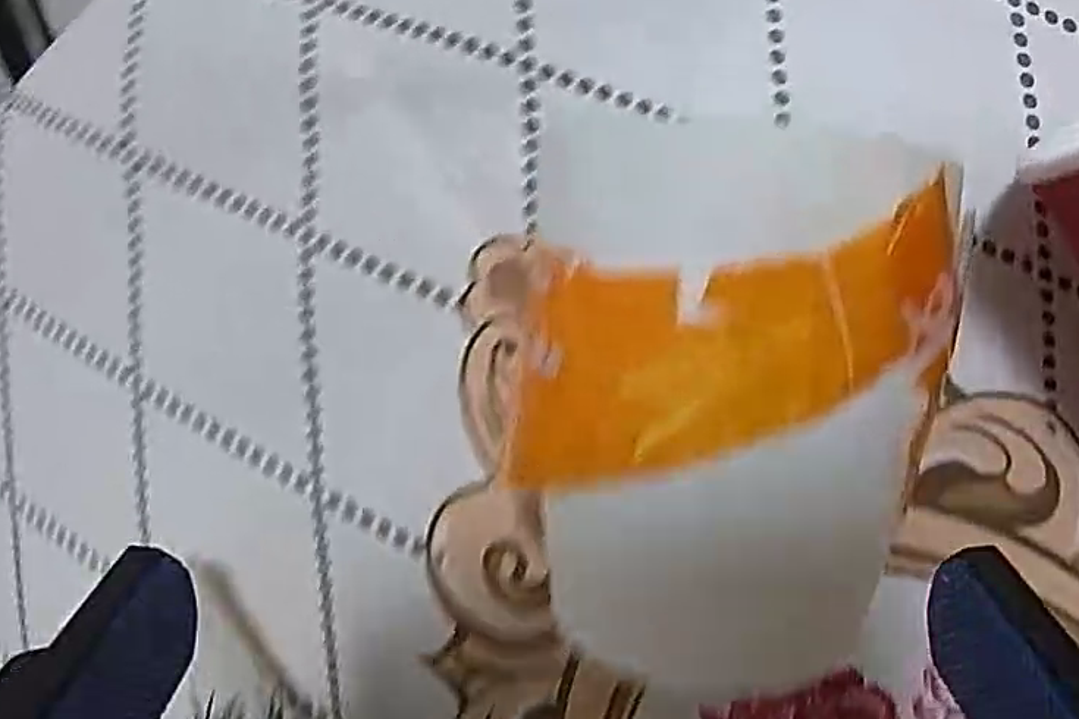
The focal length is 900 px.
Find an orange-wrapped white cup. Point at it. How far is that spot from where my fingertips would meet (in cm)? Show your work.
Where the fingertips would meet: at (555, 521), depth ≈ 13.1 cm
Orange-wrapped white cup: at (742, 308), depth ≈ 12.0 cm
Ahead = object depth − fingertip depth = 12.0 − 13.1 = -1.1 cm
Right of the fingertips ≈ 2.5 cm
Down from the fingertips ≈ -3.2 cm
Straight-line distance = √(ahead² + right² + down²) = √((-1.1)² + 2.5² + (-3.2)²) = 4.2 cm
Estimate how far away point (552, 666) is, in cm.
19.5
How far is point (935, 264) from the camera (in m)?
0.123
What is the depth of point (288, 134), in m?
0.217
